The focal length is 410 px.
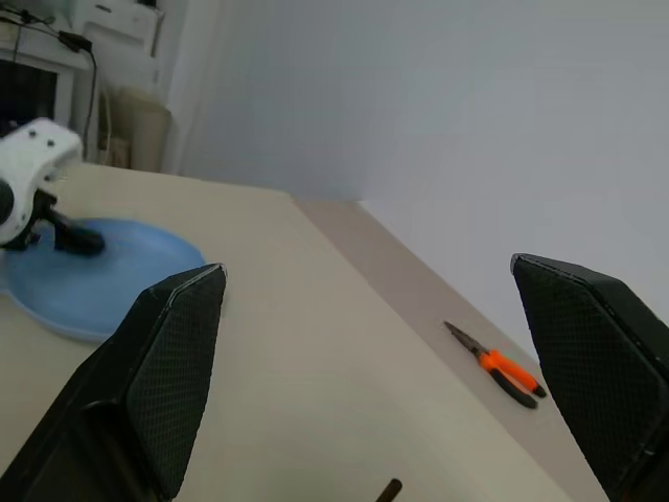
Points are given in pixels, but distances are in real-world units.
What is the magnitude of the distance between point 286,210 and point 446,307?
328 mm

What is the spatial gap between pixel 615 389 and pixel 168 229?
1.789 feet

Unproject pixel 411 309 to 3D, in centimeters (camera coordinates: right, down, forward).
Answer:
(12.1, 8.6, 60.5)

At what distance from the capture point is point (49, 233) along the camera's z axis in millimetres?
395

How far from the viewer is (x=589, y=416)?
7.3cm

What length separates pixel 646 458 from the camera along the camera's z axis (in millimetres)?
62

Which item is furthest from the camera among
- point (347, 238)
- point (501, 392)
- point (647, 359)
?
point (347, 238)

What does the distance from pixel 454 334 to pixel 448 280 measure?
0.153 metres

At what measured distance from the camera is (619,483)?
0.215 feet

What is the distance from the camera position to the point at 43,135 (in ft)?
1.131

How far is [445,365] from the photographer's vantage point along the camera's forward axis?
1.690ft

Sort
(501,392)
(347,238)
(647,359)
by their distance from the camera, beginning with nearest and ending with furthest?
(647,359) → (501,392) → (347,238)

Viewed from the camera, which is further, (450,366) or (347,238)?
(347,238)

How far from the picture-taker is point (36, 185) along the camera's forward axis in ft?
1.083

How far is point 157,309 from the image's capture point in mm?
71

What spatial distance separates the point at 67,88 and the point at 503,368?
1.355 m

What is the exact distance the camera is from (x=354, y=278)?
0.632 m

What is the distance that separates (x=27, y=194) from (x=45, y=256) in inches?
3.41

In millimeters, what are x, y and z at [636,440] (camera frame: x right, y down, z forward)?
(47, 29, 62)

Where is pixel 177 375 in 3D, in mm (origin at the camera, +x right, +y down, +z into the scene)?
(-26, 22, 71)

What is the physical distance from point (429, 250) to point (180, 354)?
69.7 centimetres

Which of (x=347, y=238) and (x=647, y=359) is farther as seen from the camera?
(x=347, y=238)

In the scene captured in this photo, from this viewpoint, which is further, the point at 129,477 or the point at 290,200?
the point at 290,200
